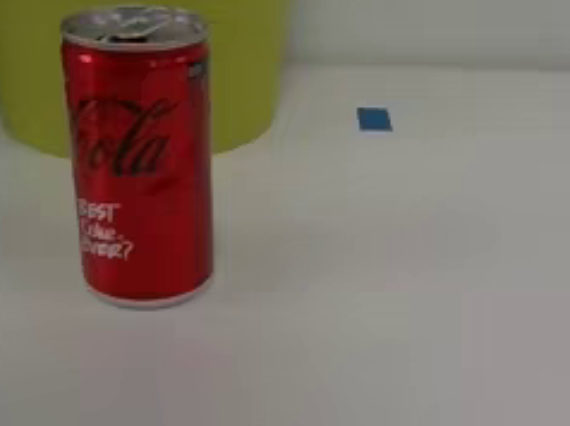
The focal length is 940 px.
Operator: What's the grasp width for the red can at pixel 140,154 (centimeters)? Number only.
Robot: 5.1
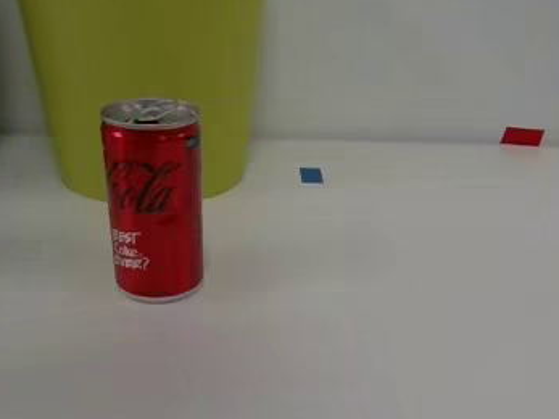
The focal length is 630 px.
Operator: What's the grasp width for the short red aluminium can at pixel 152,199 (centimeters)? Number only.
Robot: 5.1
